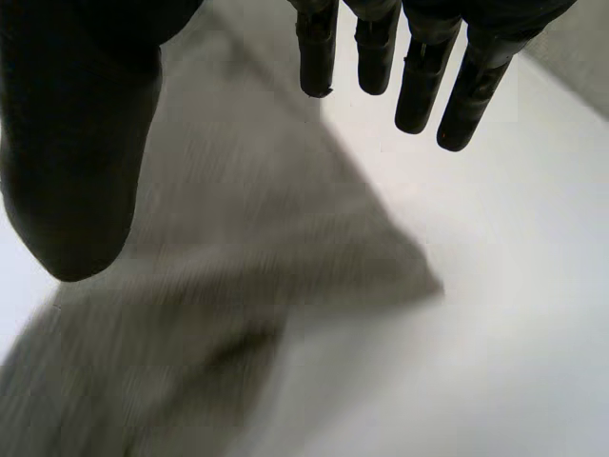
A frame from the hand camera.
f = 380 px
Prompt: the depth at the surface at (305, 364) (cm)?
Response: In camera coordinates, the surface at (305, 364) has a depth of 22.1 cm.

Prompt: Depth ordering question: the surface at (147, 240) in front of the surface at (599, 175) relative to the camera? Write 1 for yes and 0 for no.
Response: 1

Prompt: How much deeper does the surface at (372, 164) sit in the image than the surface at (185, 226) (cm)?
Response: Depth-wise, the surface at (372, 164) exceeds the surface at (185, 226) by 9.1 cm.

Prompt: Find the distance between the surface at (59, 334) and the camera. (in cm)
Response: Along the camera's viewing axis, the surface at (59, 334) is 19.9 cm out.

Prompt: How far back from the lens is the surface at (492, 158) (cm)?
Response: The camera is separated from the surface at (492, 158) by 40.8 cm.

